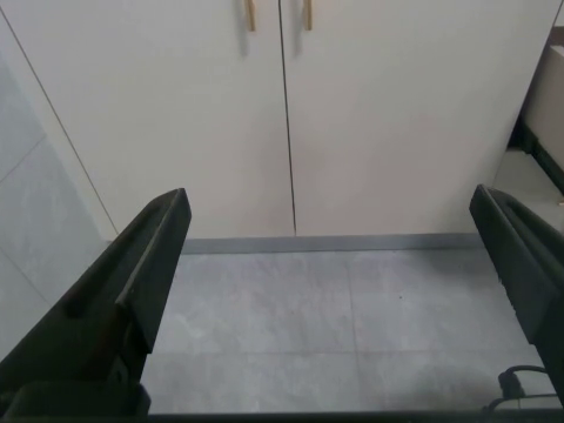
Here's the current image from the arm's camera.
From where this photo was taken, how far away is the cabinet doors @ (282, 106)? 671 mm
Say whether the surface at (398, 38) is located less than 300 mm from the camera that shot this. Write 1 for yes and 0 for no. 0
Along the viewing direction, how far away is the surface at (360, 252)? 992 mm
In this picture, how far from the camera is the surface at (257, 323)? 870 mm
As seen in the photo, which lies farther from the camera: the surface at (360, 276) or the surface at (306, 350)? the surface at (360, 276)
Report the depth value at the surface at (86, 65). 627 mm
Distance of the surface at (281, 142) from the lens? 723 mm
